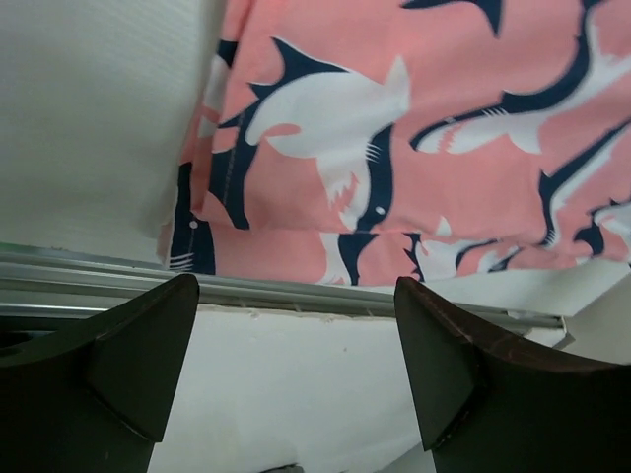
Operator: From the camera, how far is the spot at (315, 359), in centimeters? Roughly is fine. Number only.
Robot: 38
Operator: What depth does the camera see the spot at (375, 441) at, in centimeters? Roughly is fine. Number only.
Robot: 74
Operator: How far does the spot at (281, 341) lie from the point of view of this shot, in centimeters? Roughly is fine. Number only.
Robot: 33
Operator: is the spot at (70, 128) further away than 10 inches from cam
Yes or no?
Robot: No.
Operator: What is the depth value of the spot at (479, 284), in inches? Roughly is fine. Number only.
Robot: 17
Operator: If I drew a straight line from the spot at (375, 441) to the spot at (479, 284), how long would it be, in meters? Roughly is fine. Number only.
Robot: 0.47
